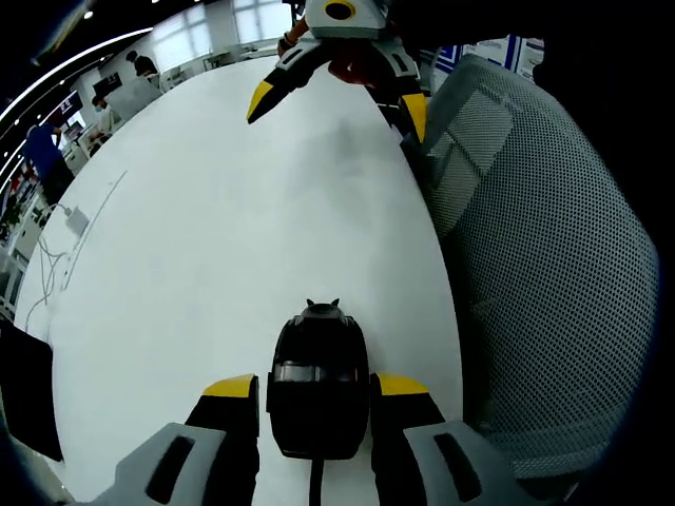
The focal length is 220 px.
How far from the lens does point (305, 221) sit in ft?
0.737

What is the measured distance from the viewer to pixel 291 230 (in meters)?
0.220

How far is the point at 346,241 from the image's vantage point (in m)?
0.212

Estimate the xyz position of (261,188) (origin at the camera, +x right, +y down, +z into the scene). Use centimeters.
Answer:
(-7.9, -9.4, 25.3)

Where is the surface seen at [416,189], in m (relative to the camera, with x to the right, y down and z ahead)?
(0.112, -0.095, 0.251)

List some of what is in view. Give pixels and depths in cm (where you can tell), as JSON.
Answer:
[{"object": "grey mesh chair", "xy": [526, 254]}, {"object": "black tape measure", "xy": [320, 389], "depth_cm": 7.3}]

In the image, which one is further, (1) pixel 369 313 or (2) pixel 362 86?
(2) pixel 362 86

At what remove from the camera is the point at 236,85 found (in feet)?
1.798

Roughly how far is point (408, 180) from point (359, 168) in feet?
0.216

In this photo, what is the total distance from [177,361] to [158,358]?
0.083 feet

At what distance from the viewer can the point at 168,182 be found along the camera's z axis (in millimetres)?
277

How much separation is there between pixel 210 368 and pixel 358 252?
0.168 meters

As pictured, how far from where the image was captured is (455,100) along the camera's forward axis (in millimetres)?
212

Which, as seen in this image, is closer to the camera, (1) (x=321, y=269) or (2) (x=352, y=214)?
(1) (x=321, y=269)

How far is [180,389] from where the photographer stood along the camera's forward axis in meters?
0.143

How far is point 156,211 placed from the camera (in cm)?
24.7

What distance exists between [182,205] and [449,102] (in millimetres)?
399
